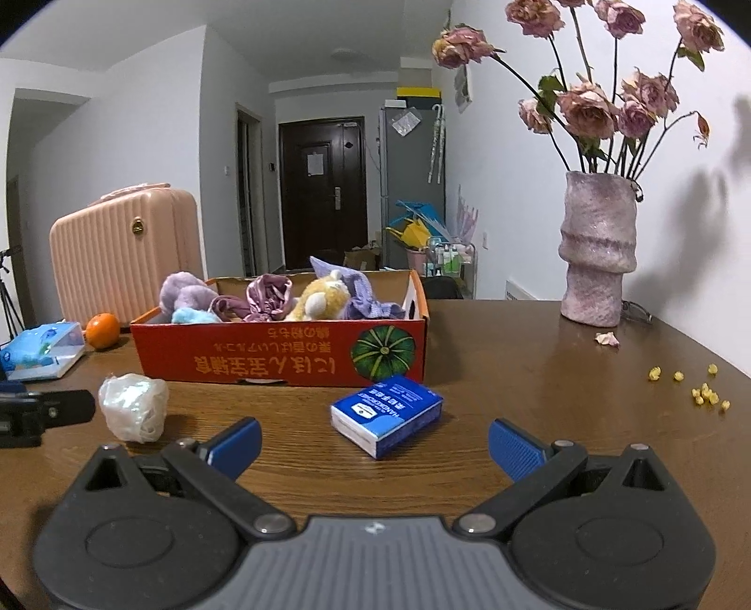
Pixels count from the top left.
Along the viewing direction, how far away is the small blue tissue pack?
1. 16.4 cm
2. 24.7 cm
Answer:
2
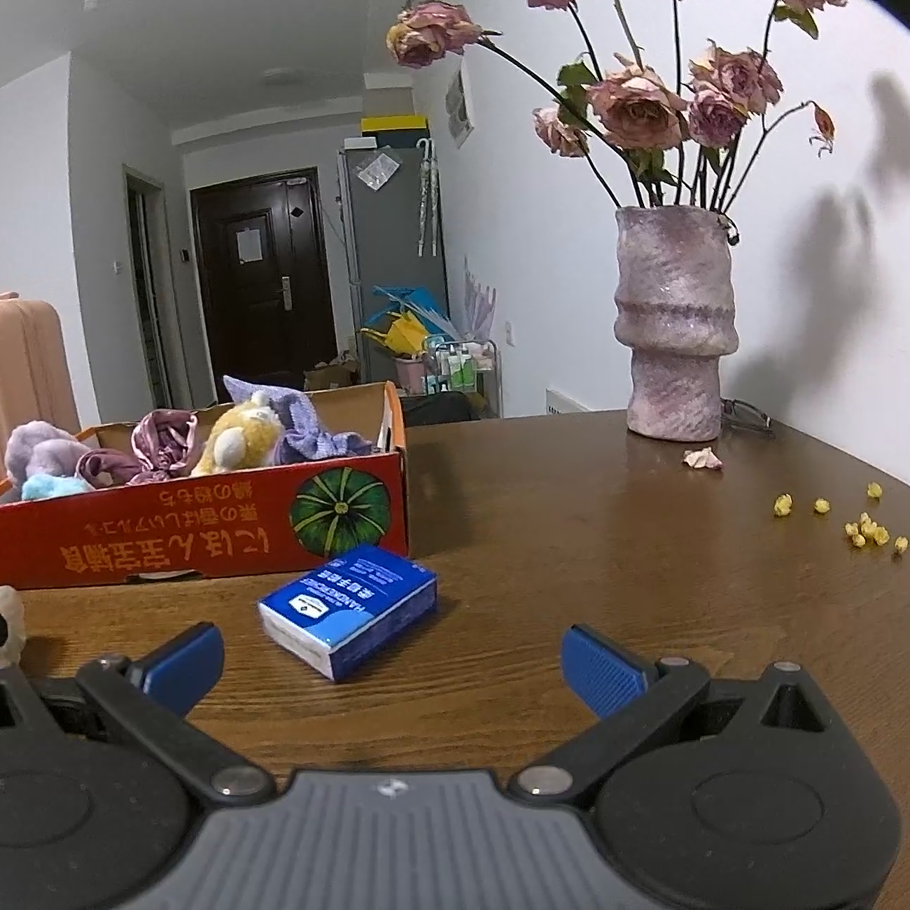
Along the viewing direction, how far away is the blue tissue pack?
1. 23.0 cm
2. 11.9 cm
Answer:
1
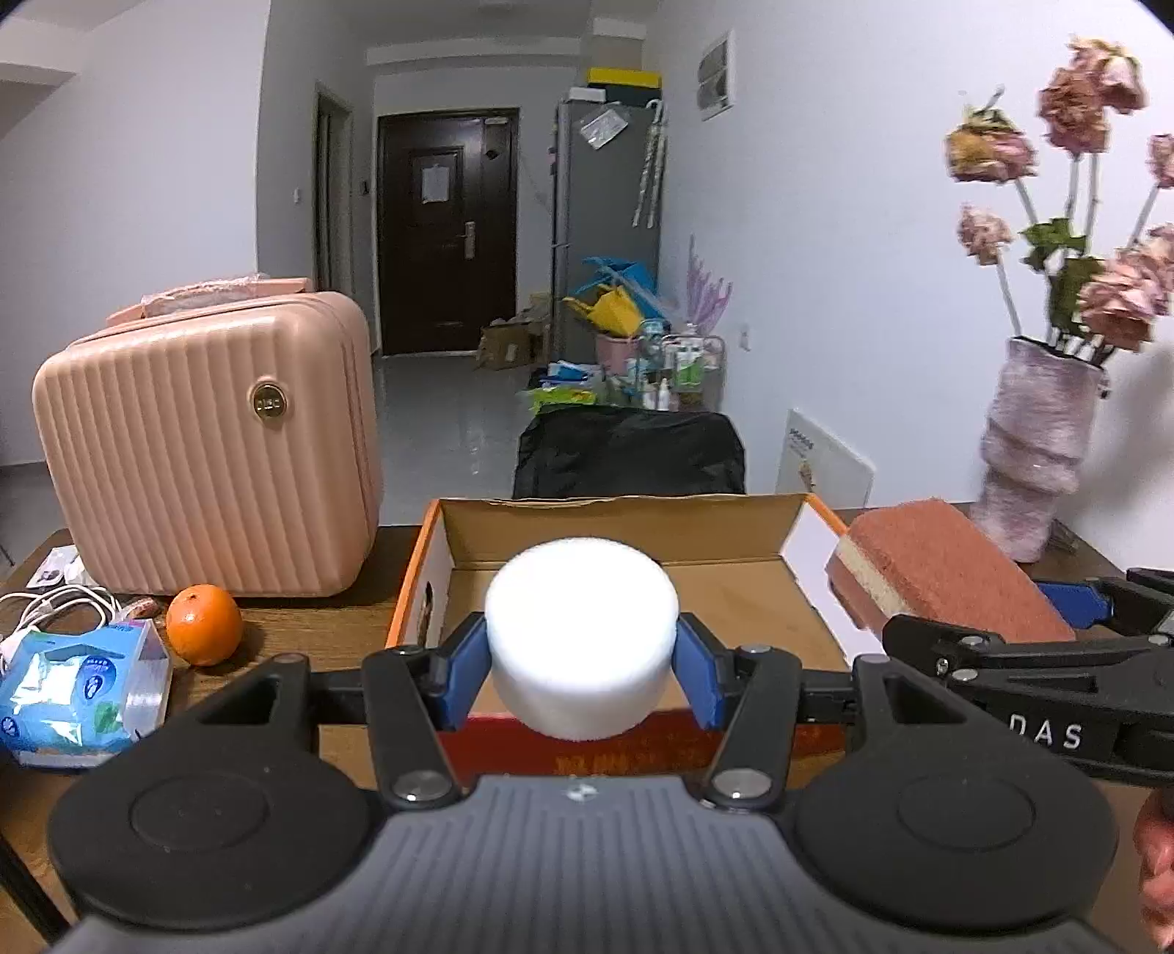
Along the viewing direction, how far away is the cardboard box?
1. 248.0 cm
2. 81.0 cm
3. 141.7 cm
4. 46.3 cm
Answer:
4
